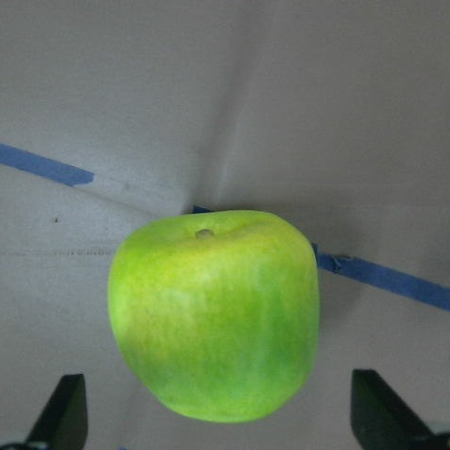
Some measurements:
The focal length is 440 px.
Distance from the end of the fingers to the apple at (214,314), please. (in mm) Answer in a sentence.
From the fingertips, the distance to the apple at (214,314) comes to 36 millimetres.
